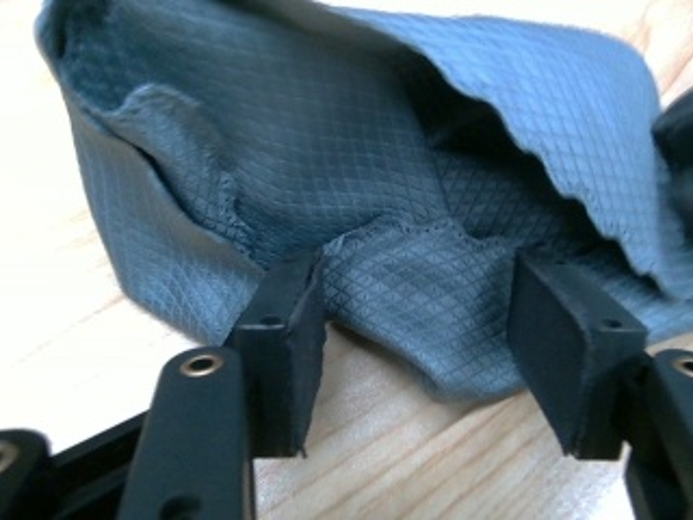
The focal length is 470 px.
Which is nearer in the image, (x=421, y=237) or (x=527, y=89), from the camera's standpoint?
(x=527, y=89)

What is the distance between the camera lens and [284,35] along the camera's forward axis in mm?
78

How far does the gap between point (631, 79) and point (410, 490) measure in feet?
0.306

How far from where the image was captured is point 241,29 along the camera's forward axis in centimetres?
7.8

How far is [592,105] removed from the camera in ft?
0.252

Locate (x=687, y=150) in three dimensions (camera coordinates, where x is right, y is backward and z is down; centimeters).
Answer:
(7.3, -9.6, -2.3)

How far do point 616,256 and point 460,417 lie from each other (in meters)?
0.047

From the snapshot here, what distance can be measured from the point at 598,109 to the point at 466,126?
0.080ft

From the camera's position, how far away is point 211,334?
0.313 feet

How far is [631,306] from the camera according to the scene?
0.090 m

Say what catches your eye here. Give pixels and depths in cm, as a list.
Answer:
- blue-grey cloth [369,163]: 9.1 cm

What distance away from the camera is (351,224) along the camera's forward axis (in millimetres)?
95

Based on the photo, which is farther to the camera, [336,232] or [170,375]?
[336,232]

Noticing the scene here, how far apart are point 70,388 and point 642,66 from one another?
0.468 ft

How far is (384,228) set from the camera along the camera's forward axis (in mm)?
95

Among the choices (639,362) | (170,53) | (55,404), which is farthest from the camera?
(55,404)

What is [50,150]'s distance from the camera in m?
0.145

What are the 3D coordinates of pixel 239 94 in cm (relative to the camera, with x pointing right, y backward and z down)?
(-1.9, -8.4, -2.9)
